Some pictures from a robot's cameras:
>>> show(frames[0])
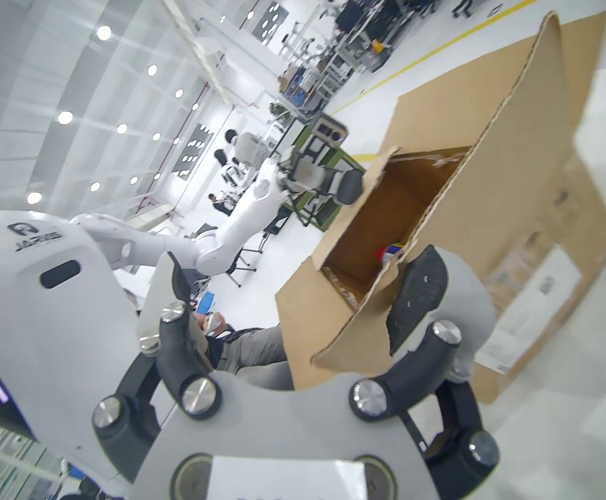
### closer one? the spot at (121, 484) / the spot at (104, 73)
The spot at (121, 484).

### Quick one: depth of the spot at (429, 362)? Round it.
6 cm.

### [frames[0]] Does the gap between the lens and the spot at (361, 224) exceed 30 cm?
Yes.

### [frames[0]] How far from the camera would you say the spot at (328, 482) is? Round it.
4 cm.

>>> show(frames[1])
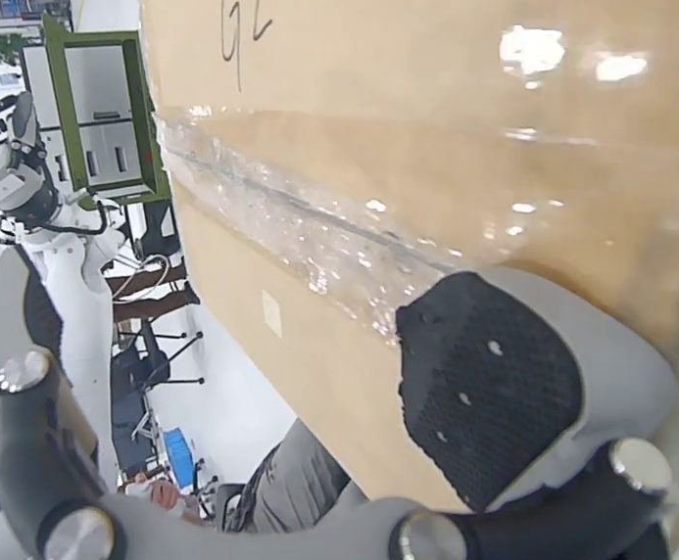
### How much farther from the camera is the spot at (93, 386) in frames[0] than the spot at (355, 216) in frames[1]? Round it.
16 cm.

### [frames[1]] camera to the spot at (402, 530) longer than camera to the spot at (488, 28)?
No.

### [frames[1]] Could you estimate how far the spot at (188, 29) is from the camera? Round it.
21 cm.

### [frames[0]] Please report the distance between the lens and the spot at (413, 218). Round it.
46 cm.

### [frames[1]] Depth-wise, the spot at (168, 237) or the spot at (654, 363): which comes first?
The spot at (654, 363).

